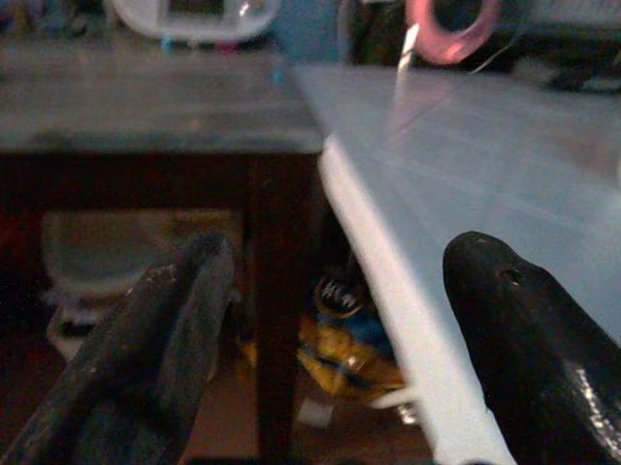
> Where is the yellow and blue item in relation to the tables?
It is down below the level of the tabletops, near the dark table leg.
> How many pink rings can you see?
Just one.
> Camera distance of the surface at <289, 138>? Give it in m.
0.360 m.
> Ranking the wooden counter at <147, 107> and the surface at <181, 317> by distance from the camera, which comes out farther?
The wooden counter at <147, 107>.
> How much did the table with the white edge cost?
I can't tell its price from here.
